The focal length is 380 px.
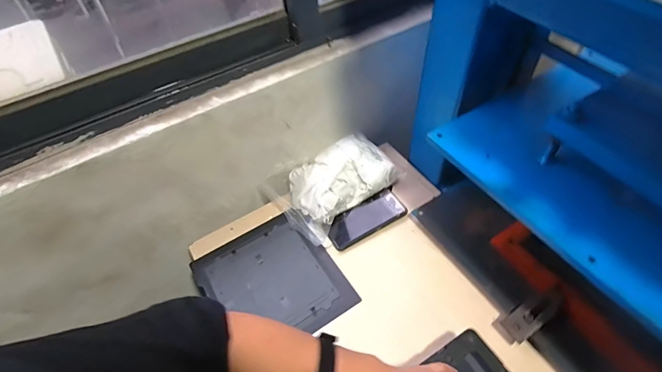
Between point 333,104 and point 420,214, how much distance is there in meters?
0.27

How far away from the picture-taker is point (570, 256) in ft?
1.45

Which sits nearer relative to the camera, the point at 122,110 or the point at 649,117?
the point at 649,117

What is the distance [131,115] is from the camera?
0.57 m

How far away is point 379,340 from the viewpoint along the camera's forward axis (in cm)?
60.7

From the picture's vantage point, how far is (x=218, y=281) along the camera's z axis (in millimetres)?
664

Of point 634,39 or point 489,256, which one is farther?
point 489,256

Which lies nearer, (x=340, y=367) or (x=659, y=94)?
(x=340, y=367)

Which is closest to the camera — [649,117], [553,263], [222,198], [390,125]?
[649,117]

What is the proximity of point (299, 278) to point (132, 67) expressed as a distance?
0.43 metres

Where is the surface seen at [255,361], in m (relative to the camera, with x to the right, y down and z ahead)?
(-0.077, 0.178, 0.382)

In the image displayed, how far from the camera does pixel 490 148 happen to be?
54.2 centimetres

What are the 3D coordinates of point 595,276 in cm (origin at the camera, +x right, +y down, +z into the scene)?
(29.6, 10.1, 42.2)

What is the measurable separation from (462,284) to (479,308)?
46mm

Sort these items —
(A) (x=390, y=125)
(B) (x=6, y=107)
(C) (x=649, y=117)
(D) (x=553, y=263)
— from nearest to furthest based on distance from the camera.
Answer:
(C) (x=649, y=117), (B) (x=6, y=107), (D) (x=553, y=263), (A) (x=390, y=125)

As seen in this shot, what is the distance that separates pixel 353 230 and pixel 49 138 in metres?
0.50

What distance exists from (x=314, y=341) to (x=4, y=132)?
1.613ft

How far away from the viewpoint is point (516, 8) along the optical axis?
0.53 m

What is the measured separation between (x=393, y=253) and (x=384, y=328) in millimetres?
133

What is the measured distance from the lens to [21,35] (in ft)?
2.73

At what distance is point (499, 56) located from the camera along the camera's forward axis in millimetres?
596

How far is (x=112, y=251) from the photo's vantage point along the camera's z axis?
0.65 m

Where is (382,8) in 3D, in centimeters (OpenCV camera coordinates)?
(9.7, -33.5, 71.2)
